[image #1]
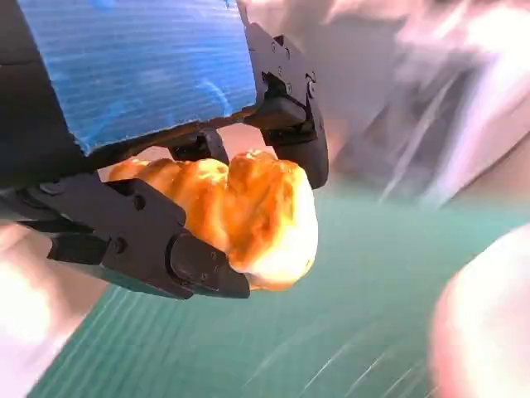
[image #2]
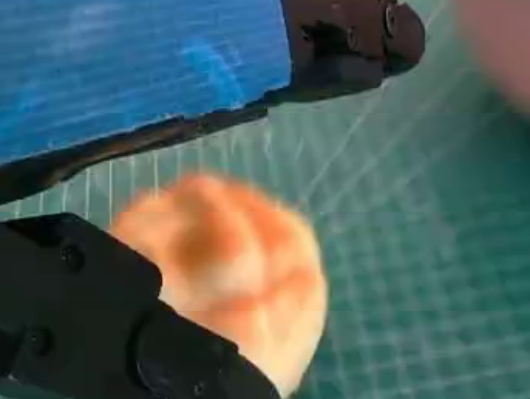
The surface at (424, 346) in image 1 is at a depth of 239 mm.
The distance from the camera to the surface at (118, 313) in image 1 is 255 mm.
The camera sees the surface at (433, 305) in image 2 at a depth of 196 mm.
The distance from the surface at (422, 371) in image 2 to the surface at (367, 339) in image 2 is 20 mm.
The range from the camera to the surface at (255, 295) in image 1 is 275 mm.
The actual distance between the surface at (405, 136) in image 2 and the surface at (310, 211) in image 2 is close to 52 mm.
